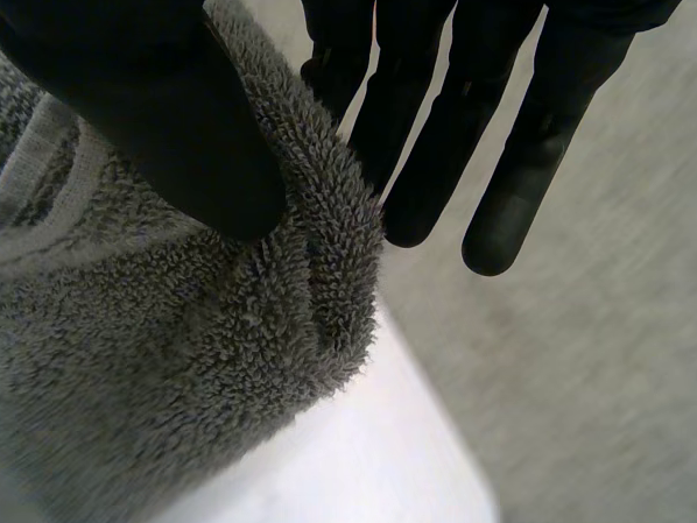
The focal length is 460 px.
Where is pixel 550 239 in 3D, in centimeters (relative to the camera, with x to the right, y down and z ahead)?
(27.9, -3.1, 63.2)

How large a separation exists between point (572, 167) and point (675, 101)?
0.431 feet

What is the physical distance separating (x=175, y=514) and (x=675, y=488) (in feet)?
1.996

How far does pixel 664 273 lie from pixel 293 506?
0.515 meters

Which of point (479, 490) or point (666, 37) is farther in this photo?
point (479, 490)

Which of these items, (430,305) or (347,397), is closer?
(347,397)

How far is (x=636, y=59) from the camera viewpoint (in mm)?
565

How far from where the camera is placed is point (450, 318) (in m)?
0.714

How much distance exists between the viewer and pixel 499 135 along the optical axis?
2.143 feet

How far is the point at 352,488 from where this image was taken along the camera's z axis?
484mm

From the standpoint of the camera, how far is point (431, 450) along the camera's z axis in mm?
640

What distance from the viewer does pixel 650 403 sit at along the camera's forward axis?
58.9 centimetres

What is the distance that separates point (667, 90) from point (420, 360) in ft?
1.630

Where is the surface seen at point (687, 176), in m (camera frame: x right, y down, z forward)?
(0.409, -0.103, 0.550)

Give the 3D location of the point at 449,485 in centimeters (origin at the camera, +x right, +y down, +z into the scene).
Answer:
(13.7, 30.5, 62.4)

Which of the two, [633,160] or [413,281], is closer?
[633,160]

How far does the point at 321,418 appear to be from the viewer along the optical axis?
1.674 ft

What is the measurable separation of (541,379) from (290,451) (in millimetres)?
391

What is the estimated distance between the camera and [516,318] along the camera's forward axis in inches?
26.14

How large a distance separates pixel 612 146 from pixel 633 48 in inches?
4.72

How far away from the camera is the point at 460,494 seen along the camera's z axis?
634 mm
